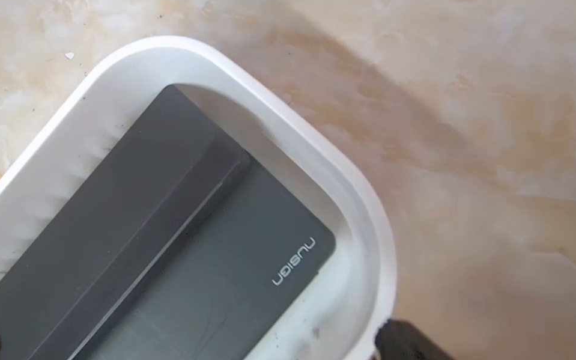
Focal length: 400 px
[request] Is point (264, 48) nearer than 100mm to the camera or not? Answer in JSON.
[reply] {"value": false}
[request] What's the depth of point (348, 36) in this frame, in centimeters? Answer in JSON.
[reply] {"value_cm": 24.7}
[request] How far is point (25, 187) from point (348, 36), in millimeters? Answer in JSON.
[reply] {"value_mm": 199}
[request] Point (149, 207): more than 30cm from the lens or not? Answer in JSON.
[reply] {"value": false}
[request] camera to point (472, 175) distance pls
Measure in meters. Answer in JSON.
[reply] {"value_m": 0.236}
